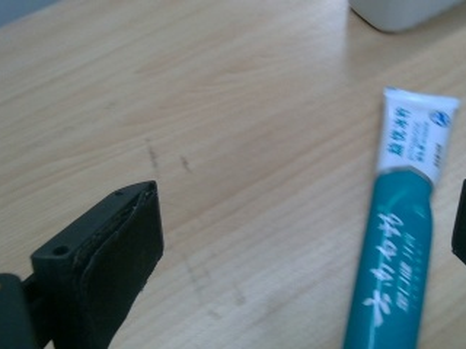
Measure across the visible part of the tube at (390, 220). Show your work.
True span: about 3.2 cm
Opposite edges: (368, 217), (431, 228)
Apparent span = sqrt((431 - 368)^2 + (228 - 217)^2) = 64 px
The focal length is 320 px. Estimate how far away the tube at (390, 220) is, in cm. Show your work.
Distance = focal length * true span / apparent span = 320 * 3.2 / 64 = 16.0 cm
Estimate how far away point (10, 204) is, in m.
0.237
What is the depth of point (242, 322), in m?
0.170
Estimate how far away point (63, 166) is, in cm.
24.6
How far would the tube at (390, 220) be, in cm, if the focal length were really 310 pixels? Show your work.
Distance = focal length * true span / apparent span = 310 * 3.2 / 64 = 15.5 cm
